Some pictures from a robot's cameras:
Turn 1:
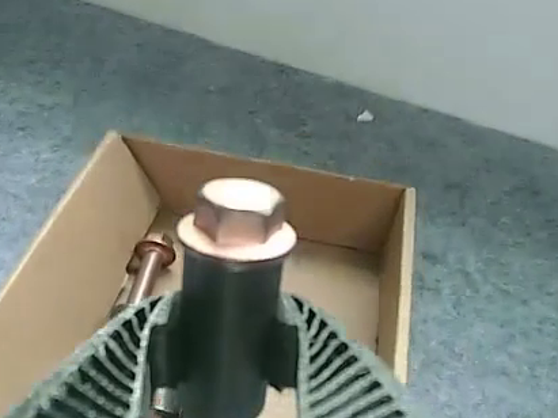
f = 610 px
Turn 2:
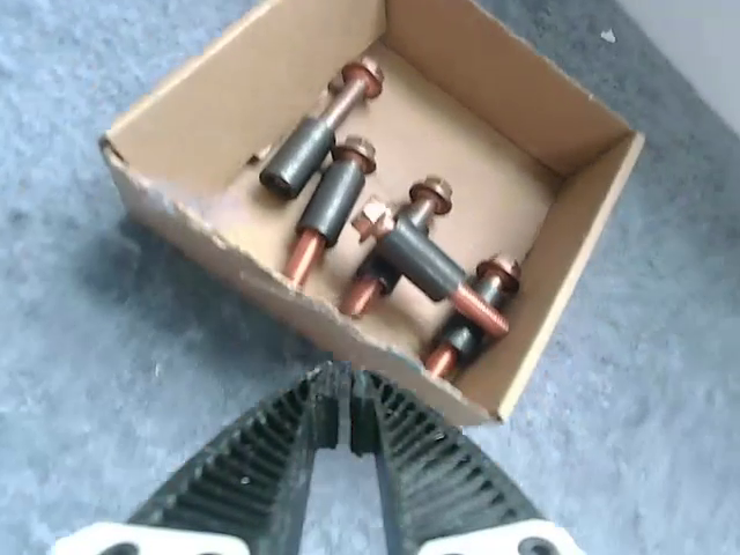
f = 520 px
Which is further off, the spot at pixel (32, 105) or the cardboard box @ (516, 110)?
cardboard box @ (516, 110)
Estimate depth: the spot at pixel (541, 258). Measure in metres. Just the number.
0.226
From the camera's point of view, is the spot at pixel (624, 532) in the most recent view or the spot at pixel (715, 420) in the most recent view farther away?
spot at pixel (715, 420) in the most recent view
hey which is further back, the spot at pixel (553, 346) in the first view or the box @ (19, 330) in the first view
spot at pixel (553, 346) in the first view
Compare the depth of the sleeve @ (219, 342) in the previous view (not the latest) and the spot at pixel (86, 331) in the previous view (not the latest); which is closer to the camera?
sleeve @ (219, 342) in the previous view (not the latest)
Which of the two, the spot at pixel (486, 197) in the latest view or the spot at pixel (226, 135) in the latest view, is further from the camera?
spot at pixel (486, 197) in the latest view
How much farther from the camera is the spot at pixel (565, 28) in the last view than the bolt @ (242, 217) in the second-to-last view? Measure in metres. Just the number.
0.211
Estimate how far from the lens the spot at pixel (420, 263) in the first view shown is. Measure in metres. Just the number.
0.319
